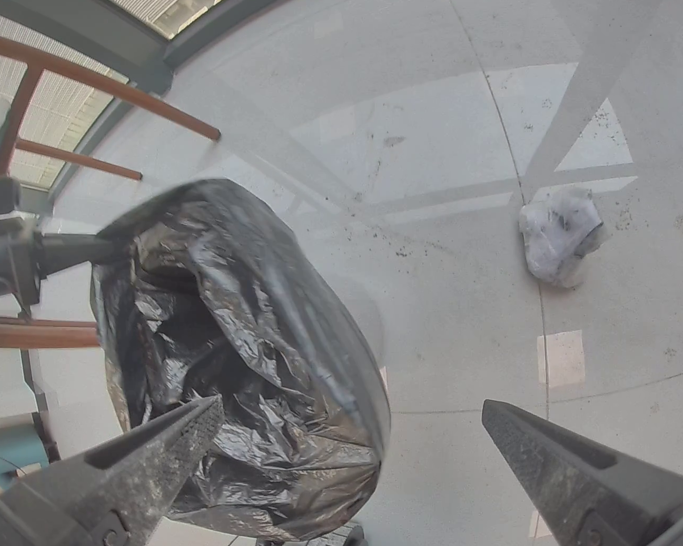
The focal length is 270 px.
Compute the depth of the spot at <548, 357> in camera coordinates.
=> About 281 millimetres
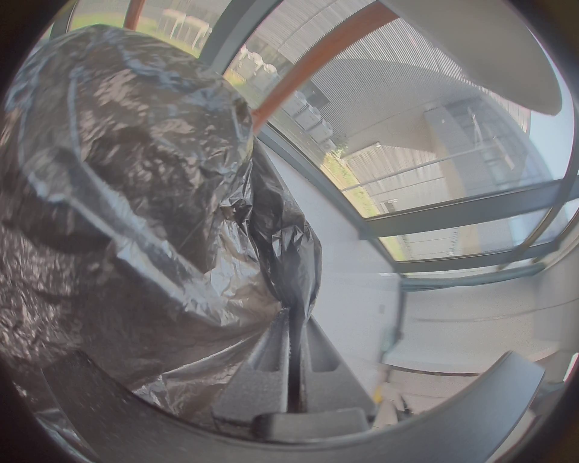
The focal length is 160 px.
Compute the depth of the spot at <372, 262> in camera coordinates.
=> About 1603 millimetres
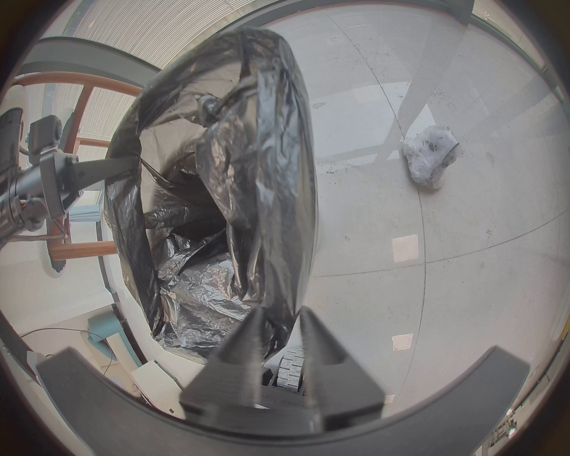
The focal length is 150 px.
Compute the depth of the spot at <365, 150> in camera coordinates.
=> About 274 millimetres
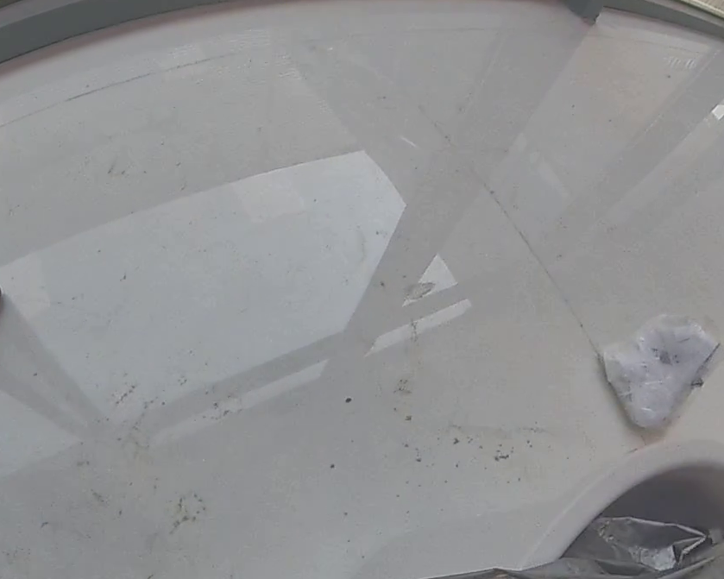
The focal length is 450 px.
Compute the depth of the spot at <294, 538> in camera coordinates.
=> About 299 millimetres
